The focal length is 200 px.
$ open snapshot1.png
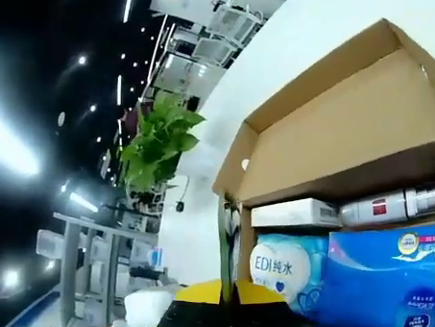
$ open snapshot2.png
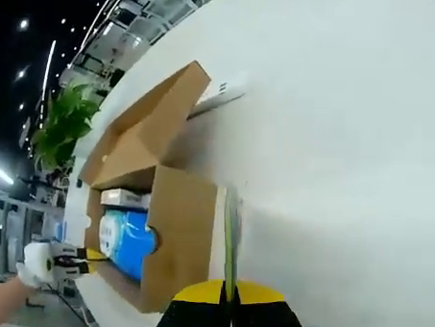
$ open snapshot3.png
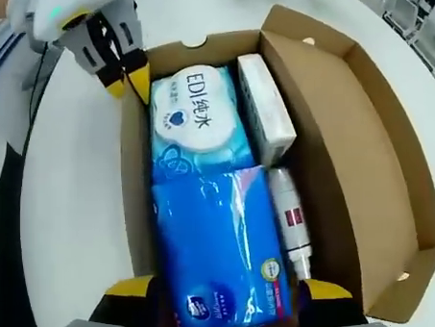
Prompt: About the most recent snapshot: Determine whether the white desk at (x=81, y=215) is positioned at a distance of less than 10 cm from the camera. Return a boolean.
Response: false

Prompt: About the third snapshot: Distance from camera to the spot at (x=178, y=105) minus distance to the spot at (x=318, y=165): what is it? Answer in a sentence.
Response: The spot at (x=178, y=105) sits deeper in the scene than the spot at (x=318, y=165), by 4.2 cm.

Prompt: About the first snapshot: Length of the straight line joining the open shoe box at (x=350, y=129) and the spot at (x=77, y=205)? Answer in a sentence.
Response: The direct distance between the open shoe box at (x=350, y=129) and the spot at (x=77, y=205) works out to 410.1 cm.

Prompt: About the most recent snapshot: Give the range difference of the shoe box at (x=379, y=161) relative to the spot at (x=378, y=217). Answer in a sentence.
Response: From the viewpoint, the shoe box at (x=379, y=161) is farther than the spot at (x=378, y=217) by approximately 3.4 cm.

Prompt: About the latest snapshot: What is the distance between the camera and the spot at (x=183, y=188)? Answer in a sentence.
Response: The camera is separated from the spot at (x=183, y=188) by 16.2 cm.

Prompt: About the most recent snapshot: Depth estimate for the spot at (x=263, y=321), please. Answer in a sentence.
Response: The z-distance from the camera to the spot at (x=263, y=321) is 11.8 cm.

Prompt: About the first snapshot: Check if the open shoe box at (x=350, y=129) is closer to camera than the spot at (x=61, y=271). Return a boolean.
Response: true

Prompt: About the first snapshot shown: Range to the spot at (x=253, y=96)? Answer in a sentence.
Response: In camera coordinates, the spot at (x=253, y=96) has a depth of 59.1 cm.

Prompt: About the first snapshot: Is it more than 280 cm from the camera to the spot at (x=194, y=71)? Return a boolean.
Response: true

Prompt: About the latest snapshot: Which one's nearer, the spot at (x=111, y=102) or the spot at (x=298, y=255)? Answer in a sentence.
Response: Comparing how far the spot at (x=111, y=102) and the spot at (x=298, y=255) are from the camera, the nearer is the spot at (x=298, y=255).

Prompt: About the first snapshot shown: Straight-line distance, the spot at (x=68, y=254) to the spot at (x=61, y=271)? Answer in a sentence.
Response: Between the spot at (x=68, y=254) and the spot at (x=61, y=271), the distance is 22.9 cm.

